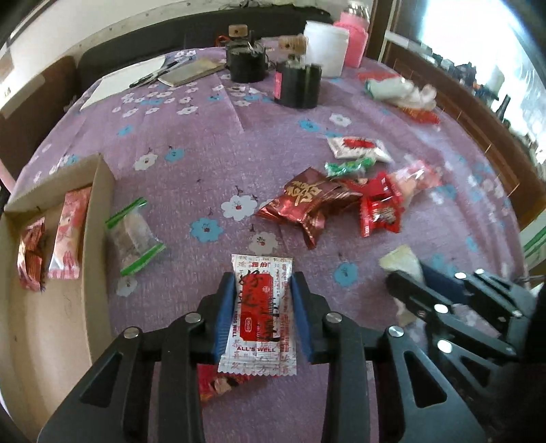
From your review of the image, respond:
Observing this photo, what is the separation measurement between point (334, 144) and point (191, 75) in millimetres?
278

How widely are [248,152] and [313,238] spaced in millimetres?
103

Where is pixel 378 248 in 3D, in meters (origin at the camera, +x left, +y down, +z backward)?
(-0.090, 0.019, -0.145)

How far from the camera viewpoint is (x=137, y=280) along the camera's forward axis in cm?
12.5

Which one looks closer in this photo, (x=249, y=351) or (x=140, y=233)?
(x=249, y=351)

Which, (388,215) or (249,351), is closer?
(249,351)

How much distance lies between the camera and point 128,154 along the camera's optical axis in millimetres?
185

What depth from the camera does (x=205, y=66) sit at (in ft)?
0.984

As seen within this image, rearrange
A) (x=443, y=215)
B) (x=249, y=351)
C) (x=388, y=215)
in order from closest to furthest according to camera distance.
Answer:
(x=249, y=351) < (x=388, y=215) < (x=443, y=215)

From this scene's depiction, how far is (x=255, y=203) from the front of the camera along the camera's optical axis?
0.161 meters

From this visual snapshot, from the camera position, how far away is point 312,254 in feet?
0.464

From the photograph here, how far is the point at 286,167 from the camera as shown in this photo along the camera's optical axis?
0.180m

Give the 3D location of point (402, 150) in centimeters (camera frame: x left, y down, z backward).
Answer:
(-17.4, -9.2, -20.9)

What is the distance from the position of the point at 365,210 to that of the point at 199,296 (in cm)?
13.2

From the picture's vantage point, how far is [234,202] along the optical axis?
16.0 centimetres

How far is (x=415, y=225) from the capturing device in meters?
0.156

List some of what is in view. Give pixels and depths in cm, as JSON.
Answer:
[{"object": "cardboard box", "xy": [98, 204], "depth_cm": 12.7}, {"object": "white-and-red snack packet", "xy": [260, 317], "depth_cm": 10.3}, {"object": "dark red packet", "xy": [307, 201], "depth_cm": 13.5}, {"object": "purple flowered tablecloth", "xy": [205, 142], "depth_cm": 19.1}]

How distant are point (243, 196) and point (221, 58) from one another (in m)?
0.374
